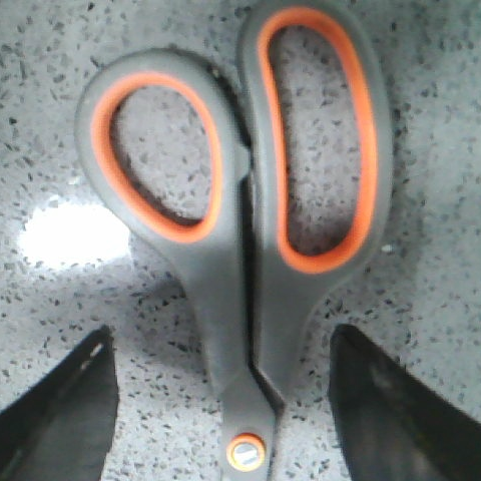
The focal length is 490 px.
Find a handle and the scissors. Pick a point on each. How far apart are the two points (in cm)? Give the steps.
Handle: pixel (293, 280), depth ≈ 12.7 cm
Scissors: pixel (253, 316), depth ≈ 13.3 cm
Difference in the image plane ≈ 1.4 cm
Depth difference = 13.3 − 12.7 = 0.6 cm
Straight-line distance = √(difference in the image plane² + depth difference²) = √(1.4² + 0.6²) = 1.5 cm
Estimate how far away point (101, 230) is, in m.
0.137
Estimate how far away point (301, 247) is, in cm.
13.6
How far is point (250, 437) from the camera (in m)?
0.137
